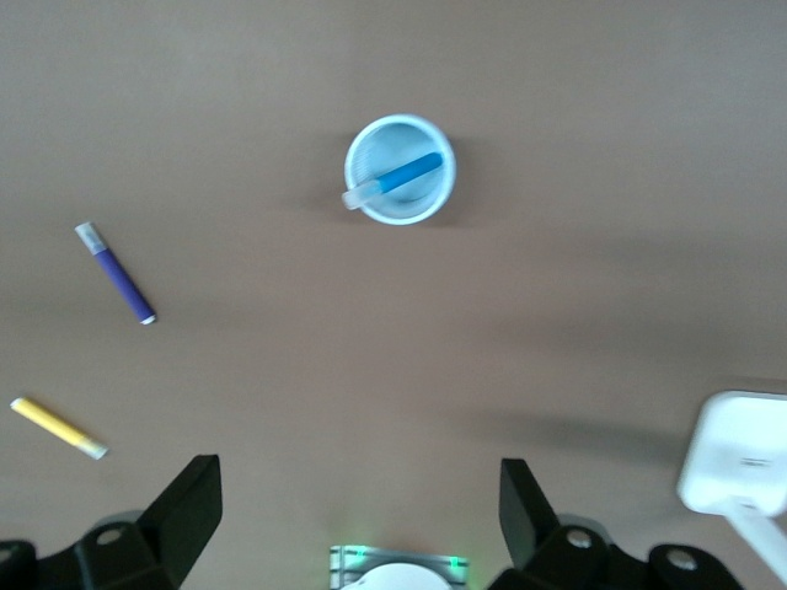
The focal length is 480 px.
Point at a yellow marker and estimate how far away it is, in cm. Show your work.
Location: (54, 427)
Edges: (15, 400), (104, 455)
Span in pixels = √((104 - 15)² + (455 - 400)²) = 105 px
Physical span ≈ 13.5 cm
Distance = focal length × physical span / span in pixels = 480 × 13.5 / 105 = 61.7 cm
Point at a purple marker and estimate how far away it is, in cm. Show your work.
Location: (121, 274)
Edges: (81, 224), (151, 322)
Span in pixels = √((151 - 81)² + (322 - 224)²) = 120 px
Physical span ≈ 13.5 cm
Distance = focal length × physical span / span in pixels = 480 × 13.5 / 120 = 54.0 cm
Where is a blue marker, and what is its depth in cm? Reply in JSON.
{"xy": [406, 178], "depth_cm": 43.8}
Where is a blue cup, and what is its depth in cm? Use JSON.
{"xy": [399, 212], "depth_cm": 44.1}
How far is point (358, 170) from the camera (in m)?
0.434
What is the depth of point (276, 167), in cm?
50.3
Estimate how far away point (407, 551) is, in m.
0.678
